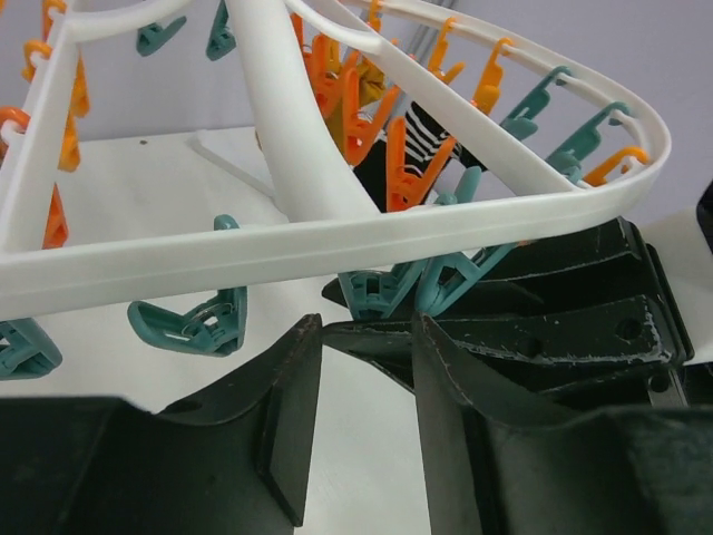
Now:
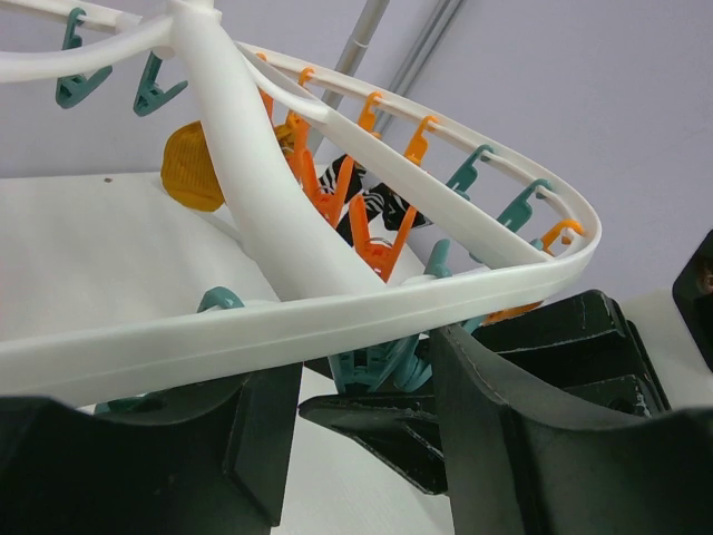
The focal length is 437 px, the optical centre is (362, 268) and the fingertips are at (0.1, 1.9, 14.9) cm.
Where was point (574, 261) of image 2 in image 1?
[611, 190]
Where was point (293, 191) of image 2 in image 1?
[310, 121]
